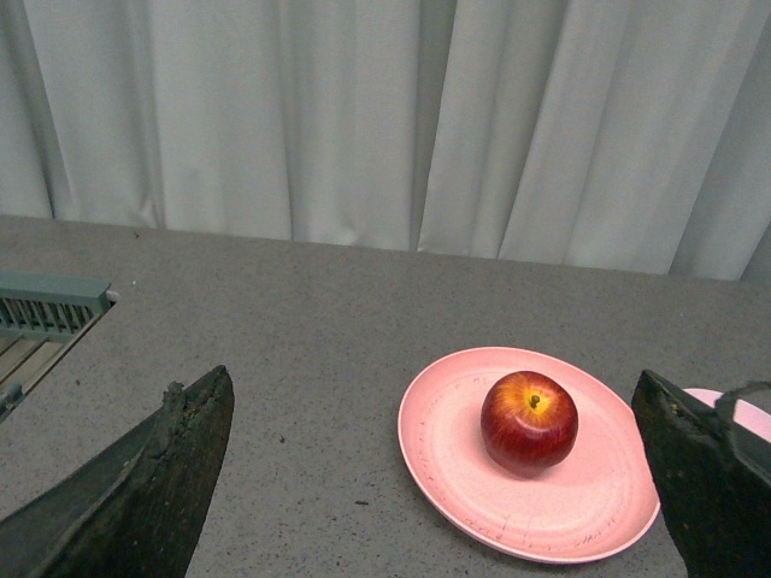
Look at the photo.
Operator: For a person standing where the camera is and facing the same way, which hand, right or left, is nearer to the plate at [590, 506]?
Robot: Right
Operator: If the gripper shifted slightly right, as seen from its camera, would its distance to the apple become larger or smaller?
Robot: Smaller
